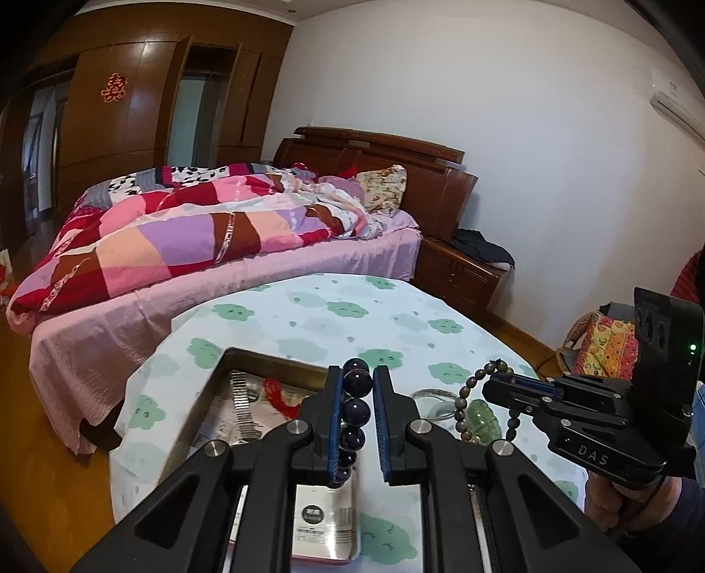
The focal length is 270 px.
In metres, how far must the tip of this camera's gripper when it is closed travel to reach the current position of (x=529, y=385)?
0.13

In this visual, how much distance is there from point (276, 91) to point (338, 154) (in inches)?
70.33

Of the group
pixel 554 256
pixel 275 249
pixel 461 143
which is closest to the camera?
pixel 275 249

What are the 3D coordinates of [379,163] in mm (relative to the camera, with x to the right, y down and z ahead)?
(173, -1024, 1786)

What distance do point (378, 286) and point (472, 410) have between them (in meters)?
0.32

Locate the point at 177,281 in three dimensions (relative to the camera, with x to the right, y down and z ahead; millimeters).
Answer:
(-516, -65, 665)

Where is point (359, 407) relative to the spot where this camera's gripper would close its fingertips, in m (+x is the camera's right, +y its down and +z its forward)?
(0.002, 0.009, -0.020)

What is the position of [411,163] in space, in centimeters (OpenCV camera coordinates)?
(38.9, -97.0, 166.7)

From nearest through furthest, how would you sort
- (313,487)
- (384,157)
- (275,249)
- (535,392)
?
(535,392), (313,487), (275,249), (384,157)

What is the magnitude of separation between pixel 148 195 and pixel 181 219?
29.6 centimetres

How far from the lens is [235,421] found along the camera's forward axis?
0.24m

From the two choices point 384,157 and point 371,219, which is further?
point 384,157

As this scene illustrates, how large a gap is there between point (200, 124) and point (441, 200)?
3346mm

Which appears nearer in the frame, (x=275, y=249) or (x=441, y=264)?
(x=275, y=249)

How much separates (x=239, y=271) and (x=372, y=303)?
52.9 centimetres

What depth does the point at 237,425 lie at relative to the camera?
9.31 inches

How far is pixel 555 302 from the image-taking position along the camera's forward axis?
1.43 metres

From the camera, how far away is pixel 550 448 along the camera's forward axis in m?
0.11

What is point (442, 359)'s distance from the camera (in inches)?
15.90

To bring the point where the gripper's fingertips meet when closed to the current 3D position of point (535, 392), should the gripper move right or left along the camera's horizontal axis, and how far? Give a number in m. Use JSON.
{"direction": "right", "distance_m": 0.118}

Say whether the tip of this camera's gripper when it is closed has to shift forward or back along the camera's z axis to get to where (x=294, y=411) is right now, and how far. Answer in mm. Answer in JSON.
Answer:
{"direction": "forward", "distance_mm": 134}

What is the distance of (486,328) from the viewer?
1694 millimetres

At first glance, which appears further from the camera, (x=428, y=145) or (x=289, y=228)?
(x=428, y=145)

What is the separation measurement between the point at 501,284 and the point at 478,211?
55.8 cm

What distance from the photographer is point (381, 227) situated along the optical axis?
4.676 feet

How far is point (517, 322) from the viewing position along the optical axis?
1.65 meters

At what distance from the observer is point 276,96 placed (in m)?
2.59
